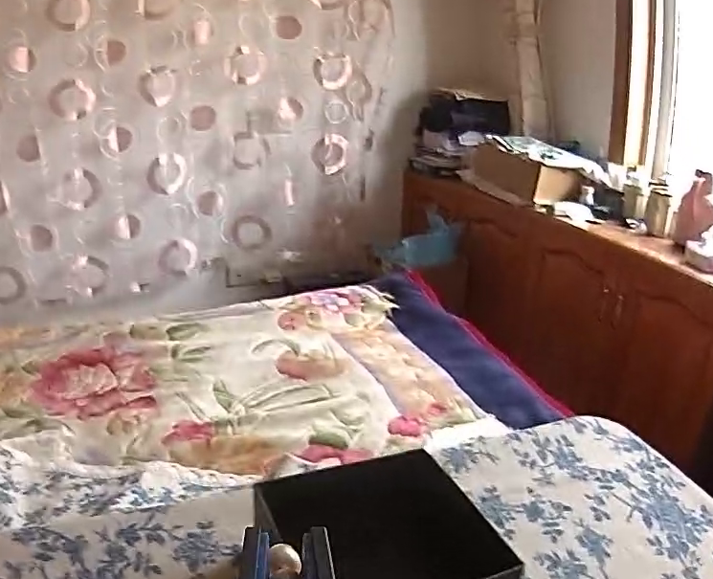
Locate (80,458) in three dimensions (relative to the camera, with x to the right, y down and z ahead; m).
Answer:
(-0.456, 0.271, 0.869)

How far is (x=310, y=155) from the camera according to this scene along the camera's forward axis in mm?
2219

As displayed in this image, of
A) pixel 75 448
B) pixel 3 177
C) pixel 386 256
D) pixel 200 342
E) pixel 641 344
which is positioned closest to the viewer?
pixel 75 448

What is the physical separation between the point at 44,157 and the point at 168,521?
5.876 ft

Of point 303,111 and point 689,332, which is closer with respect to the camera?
point 689,332

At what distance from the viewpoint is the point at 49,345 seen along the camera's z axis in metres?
1.25

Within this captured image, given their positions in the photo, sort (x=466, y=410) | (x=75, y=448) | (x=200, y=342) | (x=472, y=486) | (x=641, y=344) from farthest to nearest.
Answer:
(x=641, y=344), (x=200, y=342), (x=466, y=410), (x=75, y=448), (x=472, y=486)

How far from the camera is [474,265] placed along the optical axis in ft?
6.96

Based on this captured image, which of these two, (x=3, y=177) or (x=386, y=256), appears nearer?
(x=3, y=177)

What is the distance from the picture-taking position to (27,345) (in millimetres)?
1234

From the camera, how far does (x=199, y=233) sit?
2.14 metres

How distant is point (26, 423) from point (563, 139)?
2068mm

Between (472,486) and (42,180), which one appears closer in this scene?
(472,486)

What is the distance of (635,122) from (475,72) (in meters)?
0.77

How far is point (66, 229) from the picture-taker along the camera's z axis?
189.7cm

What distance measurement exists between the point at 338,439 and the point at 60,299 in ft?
4.73

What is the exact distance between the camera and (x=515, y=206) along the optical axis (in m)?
1.90

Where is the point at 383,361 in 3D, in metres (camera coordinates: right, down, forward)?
(0.059, 0.157, 1.292)

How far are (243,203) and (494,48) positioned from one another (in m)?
1.25

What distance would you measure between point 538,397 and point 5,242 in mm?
1758

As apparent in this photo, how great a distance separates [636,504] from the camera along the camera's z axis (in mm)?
446

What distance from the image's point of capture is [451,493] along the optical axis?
0.38 m

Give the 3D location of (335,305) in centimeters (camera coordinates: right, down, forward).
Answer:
(-5.5, 4.2, 154.2)
